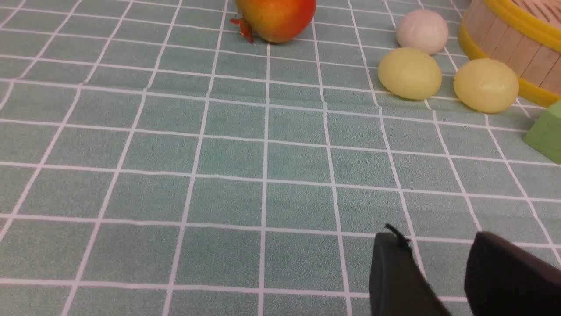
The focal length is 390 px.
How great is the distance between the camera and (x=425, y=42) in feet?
1.307

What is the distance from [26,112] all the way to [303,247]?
0.223 m

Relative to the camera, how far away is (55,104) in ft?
0.984

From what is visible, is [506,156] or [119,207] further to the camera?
[506,156]

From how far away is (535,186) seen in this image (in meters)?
0.307

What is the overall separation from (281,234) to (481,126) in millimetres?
216

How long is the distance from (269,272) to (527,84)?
31.8cm

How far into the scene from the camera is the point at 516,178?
310mm

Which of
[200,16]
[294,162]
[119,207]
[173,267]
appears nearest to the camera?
[173,267]

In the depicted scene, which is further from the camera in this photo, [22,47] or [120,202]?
[22,47]

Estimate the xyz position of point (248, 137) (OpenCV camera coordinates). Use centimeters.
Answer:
(-2.6, -1.9, 30.3)

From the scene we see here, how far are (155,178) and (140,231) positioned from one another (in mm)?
41

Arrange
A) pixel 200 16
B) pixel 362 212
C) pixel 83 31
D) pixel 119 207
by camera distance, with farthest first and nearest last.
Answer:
pixel 200 16
pixel 83 31
pixel 362 212
pixel 119 207

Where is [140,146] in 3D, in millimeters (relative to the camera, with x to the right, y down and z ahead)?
(-101, -11, 281)

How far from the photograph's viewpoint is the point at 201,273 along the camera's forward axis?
224 mm

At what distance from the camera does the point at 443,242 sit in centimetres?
26.0

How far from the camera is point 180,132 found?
0.296m

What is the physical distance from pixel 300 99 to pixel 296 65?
0.052 metres

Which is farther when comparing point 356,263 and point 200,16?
point 200,16

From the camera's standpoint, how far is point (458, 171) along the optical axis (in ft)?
1.008

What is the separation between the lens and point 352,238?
0.253 metres

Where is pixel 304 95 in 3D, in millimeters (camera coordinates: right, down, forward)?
(19, -60, 349)

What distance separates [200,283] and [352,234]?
3.90 inches
